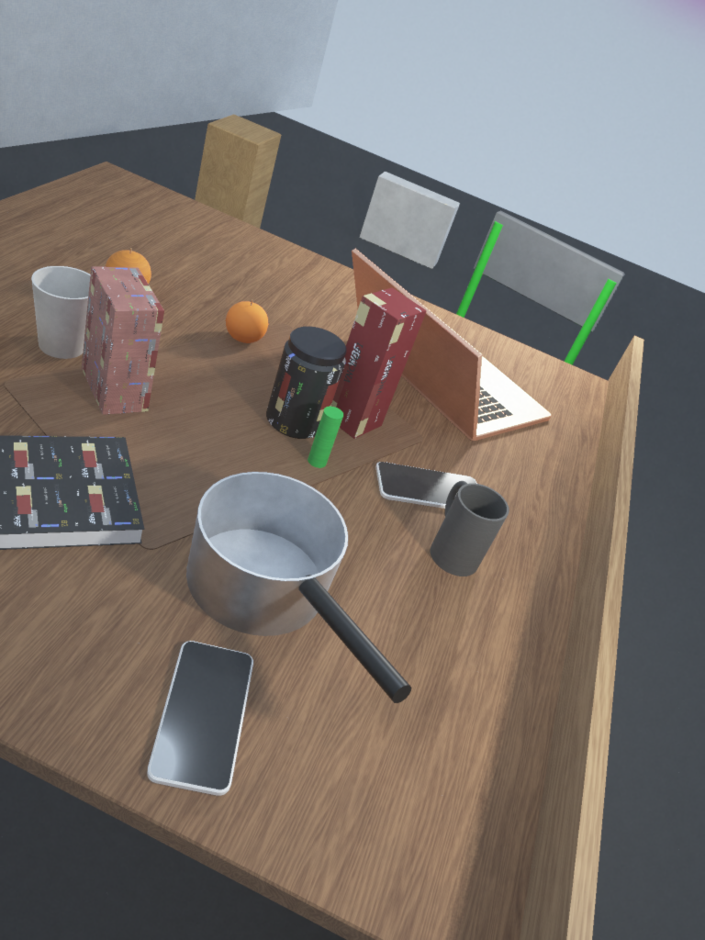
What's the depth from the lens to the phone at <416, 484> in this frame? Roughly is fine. 116 centimeters
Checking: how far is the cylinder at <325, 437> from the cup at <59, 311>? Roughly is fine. 41 centimeters
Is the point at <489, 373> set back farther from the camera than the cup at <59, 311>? yes
